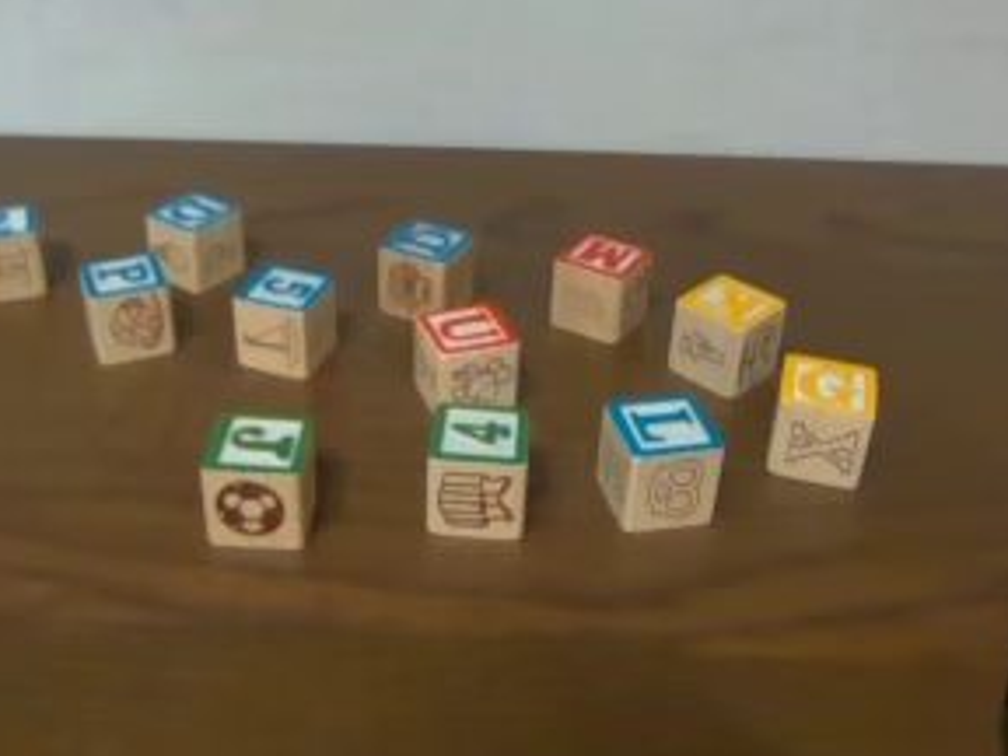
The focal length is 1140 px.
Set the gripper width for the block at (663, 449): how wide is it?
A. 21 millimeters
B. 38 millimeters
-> B.
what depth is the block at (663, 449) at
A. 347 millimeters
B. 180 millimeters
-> A.
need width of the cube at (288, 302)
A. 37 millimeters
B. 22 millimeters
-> A.
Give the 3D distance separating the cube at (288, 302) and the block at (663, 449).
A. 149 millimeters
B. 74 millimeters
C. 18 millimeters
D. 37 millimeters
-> A.
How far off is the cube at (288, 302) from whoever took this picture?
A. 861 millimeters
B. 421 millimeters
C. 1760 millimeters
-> B.
